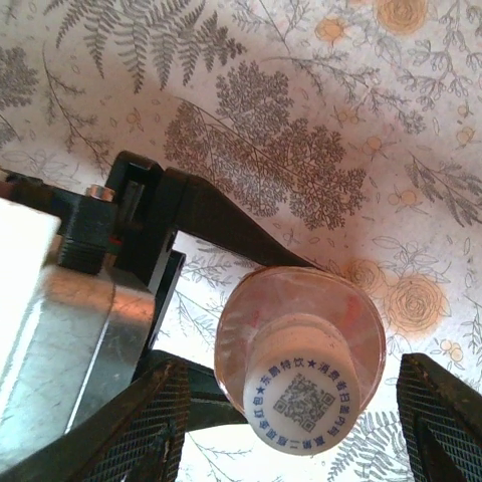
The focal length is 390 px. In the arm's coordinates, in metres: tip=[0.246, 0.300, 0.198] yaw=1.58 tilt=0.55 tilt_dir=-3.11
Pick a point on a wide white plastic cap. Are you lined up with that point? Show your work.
Wide white plastic cap: at (301, 397)
Going straight down, the gripper lands at: (295, 365)
Error right in the picture ≈ 0.002 m
Error up in the picture ≈ -0.009 m
Picture right, in the arm's axes = (cos(yaw), sin(yaw)) = (cos(1.58), sin(1.58)) = (-0.009, 1.000)
Picture up, in the arm's axes = (-sin(yaw), cos(yaw)) = (-1.000, -0.009)
Move = error right · picture right + error up · picture up = 0.002 · (-0.009, 1.000) + (-0.009) · (-1.000, -0.009) = (0.009, 0.002) m
Target = tip + move = (0.246, 0.300) + (0.009, 0.002) = (0.255, 0.302) m
Distance to move = √(0.009² + 0.002²) = 0.009 m
Lined up (within 0.02 m)? 0.009 < 0.02, so yes
